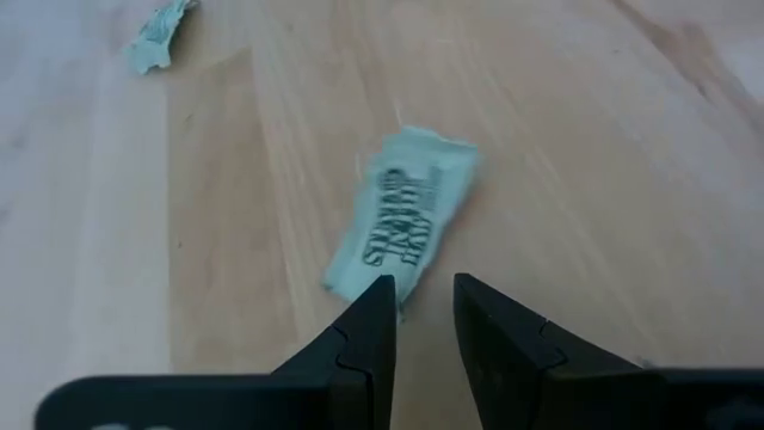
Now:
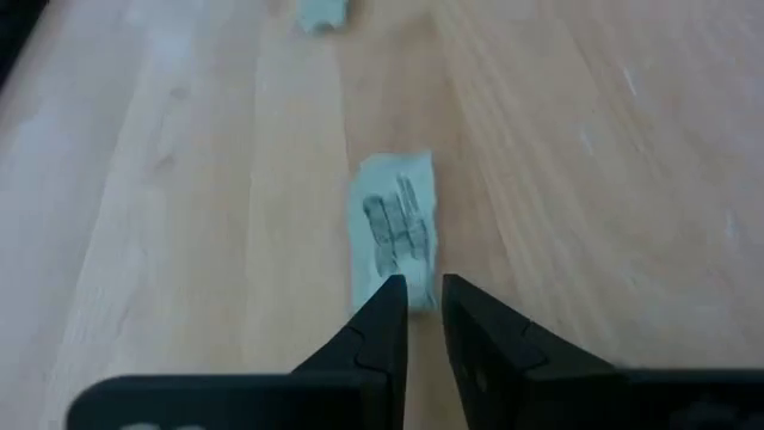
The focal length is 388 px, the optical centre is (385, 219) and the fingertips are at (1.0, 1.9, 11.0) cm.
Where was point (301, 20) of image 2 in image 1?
[133, 61]
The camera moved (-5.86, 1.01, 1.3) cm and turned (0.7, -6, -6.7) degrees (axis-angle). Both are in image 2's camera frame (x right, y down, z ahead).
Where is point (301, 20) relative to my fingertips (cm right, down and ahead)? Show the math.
Same point in image 1: (133, 61)
Lens distortion: small
Corrected for the turn = (133, 61) rotated by (-0.7, 6, 6.7) degrees = (206, 51)
Parallax in x = 206 - 301 = -95 px
Pixels from centre = 206 - 385 = -179 px
Depth = (focal length * move right - pixels from centre * move ahead) / parallax = (388 * (-5.86) - (-179) * 1.3) / (-95) = (-2273.68 - (-232.7)) / (-95) = -2040.98 / (-95) = 21.5 cm
Right of the camera = (x - centre x) * depth / focal length = (301 - 385) * 21.5 / 388 = -4.7 cm
Down from the camera = (y - centre y) * depth / focal length = (20 - 219) * 21.5 / 388 = -11.0 cm
From the fingertips = (right, down, depth) - fingertips = (-4.7, -11.0, 21.5) - (1.0, 1.9, 11.0) = (-5.7, -12.9, 10.5) cm
Between the fingers? no
